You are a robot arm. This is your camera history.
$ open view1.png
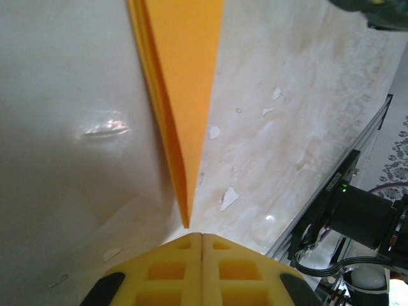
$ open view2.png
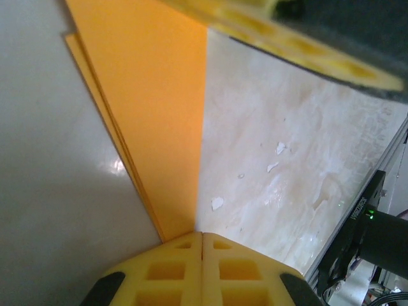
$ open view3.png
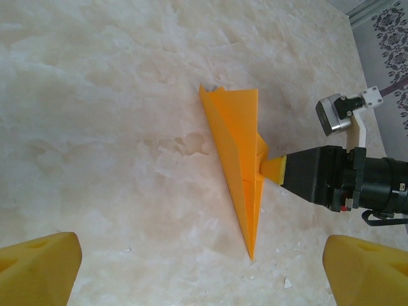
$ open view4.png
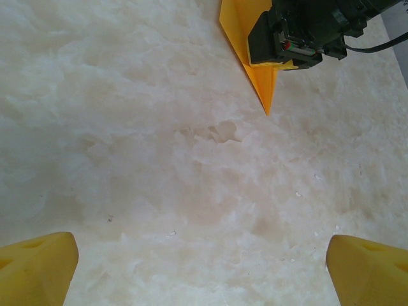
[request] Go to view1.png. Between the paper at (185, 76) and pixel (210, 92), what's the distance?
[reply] Roughly 0.013 meters in a straight line.
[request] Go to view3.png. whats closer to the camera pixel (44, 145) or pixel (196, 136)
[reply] Should be pixel (44, 145).
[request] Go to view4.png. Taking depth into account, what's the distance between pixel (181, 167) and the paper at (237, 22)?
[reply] The distance is about 0.229 meters.
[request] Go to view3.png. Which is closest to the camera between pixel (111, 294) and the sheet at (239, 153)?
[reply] Pixel (111, 294) is in front.
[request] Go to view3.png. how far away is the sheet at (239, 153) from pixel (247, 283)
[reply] Approximately 0.148 meters.
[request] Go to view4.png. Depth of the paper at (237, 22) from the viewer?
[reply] 0.345 meters.
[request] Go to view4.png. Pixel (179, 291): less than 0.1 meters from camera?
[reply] No.
